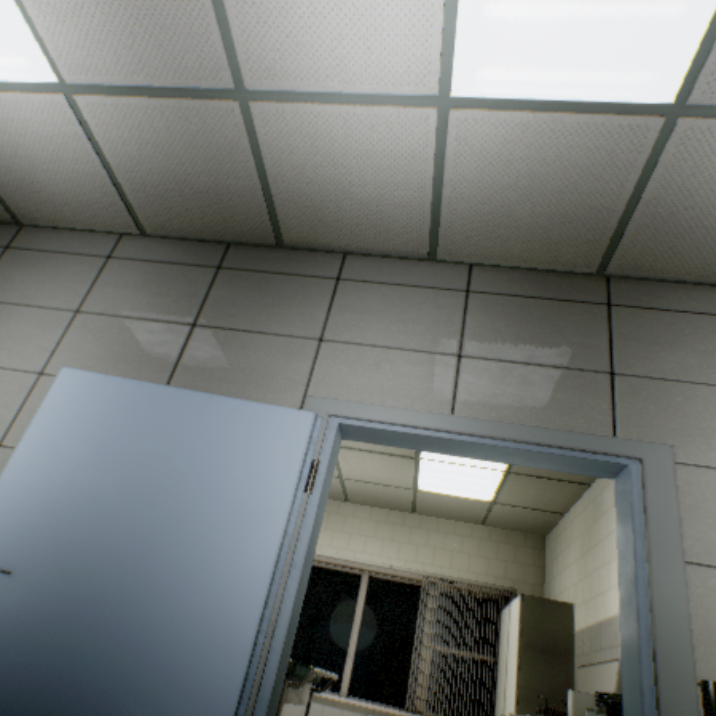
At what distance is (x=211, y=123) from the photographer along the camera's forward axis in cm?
288

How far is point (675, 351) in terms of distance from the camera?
284cm

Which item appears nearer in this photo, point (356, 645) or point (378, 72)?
point (378, 72)

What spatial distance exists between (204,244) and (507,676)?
531 cm

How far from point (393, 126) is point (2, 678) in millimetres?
3025

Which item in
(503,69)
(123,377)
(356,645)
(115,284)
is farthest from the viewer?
(356,645)

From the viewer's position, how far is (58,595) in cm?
211

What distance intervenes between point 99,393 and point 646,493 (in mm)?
2795

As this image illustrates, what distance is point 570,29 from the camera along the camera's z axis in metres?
2.22

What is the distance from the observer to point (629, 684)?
2.01 metres

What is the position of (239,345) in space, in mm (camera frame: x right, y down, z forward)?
(-711, -59, 3083)

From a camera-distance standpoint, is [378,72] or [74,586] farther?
[378,72]

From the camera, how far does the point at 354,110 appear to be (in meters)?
2.67

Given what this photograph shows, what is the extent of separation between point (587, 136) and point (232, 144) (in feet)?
5.96

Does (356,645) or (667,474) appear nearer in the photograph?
(667,474)

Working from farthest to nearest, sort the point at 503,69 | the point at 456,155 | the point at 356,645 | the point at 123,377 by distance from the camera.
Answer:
the point at 356,645 → the point at 123,377 → the point at 456,155 → the point at 503,69

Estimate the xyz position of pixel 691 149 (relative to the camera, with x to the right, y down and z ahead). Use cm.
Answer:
(153, -94, 249)

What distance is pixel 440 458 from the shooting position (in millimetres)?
5651

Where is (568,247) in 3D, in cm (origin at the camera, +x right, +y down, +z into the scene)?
(121, -61, 306)

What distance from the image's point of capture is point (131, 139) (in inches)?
120

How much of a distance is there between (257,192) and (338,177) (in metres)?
0.53

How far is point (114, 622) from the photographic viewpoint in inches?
80.8

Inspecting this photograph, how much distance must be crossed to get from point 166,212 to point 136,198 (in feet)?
0.64
